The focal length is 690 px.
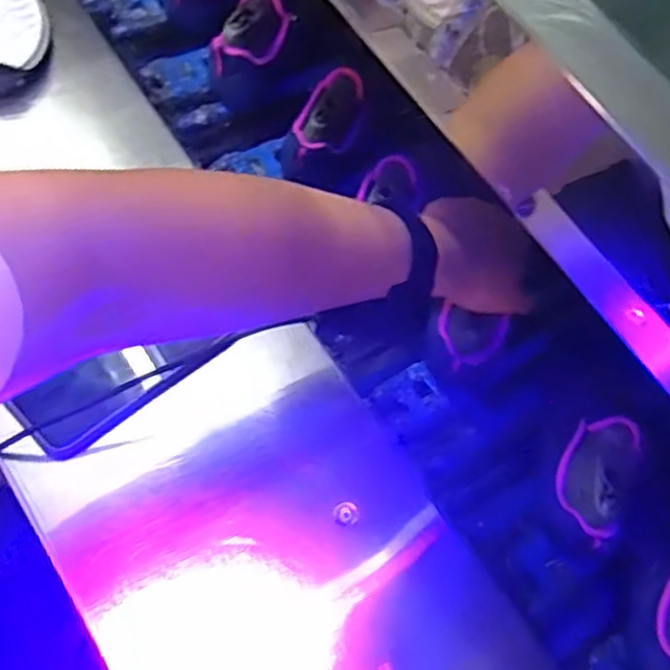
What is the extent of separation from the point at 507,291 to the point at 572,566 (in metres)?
0.238

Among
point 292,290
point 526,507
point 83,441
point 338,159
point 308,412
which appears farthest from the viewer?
point 308,412

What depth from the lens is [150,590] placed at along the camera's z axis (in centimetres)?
74.1

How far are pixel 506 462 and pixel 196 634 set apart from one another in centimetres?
38.6

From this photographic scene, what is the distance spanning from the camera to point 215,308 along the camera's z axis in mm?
366

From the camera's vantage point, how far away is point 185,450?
735 mm

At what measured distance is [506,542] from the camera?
56.9 cm

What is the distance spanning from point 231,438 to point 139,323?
0.410m

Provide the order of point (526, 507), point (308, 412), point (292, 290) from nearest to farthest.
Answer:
point (292, 290) < point (526, 507) < point (308, 412)

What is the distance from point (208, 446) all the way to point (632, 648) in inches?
17.45

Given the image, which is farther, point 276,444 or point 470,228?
point 276,444

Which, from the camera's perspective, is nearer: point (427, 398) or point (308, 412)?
point (427, 398)

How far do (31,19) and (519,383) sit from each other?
587mm

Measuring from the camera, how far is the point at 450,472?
0.595m

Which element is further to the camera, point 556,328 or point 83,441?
point 556,328

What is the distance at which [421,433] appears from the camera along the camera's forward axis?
604 millimetres

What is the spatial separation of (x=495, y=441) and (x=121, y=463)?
375mm

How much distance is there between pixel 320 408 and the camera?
73.0 centimetres

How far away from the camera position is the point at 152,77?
0.770 metres

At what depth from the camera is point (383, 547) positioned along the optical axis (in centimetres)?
80.2

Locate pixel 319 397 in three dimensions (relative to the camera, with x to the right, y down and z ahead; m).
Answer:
(-0.013, 0.065, 0.727)

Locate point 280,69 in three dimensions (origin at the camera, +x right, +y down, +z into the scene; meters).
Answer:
(-0.053, -0.275, 0.732)

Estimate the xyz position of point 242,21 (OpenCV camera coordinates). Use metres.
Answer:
(-0.086, -0.304, 0.692)
